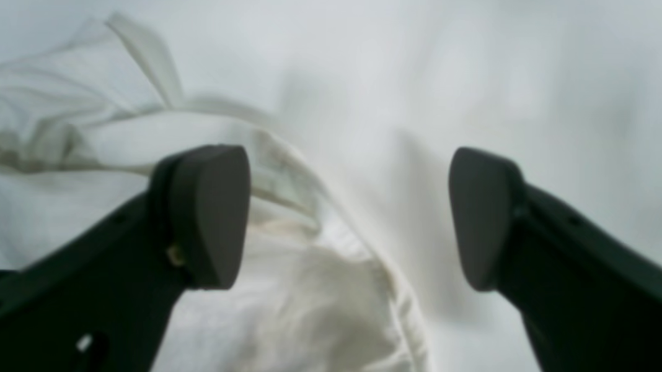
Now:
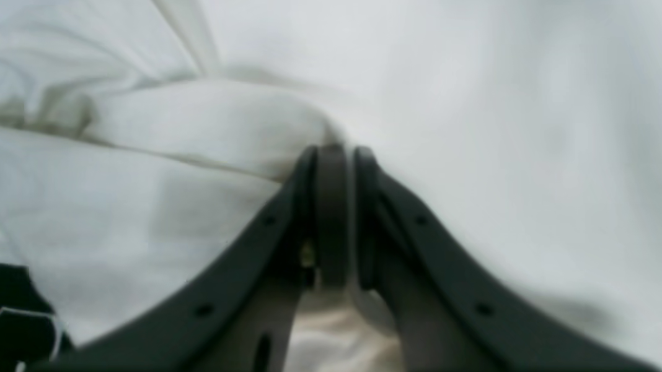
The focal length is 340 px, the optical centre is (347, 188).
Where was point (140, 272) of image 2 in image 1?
hidden
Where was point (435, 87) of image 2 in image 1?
[347, 121]
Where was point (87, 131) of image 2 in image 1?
[73, 155]
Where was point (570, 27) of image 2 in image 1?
[436, 81]
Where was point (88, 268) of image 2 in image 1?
hidden
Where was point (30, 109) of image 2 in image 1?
[23, 137]
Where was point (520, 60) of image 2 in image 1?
[404, 103]
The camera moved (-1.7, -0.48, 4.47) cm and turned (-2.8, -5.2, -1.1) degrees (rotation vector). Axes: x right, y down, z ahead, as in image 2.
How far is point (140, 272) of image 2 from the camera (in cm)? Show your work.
Same point in image 1: hidden, so can't triangulate
Depth ≈ 13.3 cm
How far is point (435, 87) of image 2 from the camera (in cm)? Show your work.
Same point in image 1: (347, 121)
Lens distortion: small
With the camera's turn undone = (347, 121) rotated by (2.8, 5.2, 1.1) degrees = (380, 104)
Parallax in x = 380 - 435 = -55 px
Pixels from centre = 380 - 347 = 33 px
Depth = (focal length · move right - pixels from centre · move ahead) / parallax = (340 · (-1.7) - 33 · 4.47) / (-55) = (-578 - 147.51) / (-55) = -725.51 / (-55) = 13.2 cm
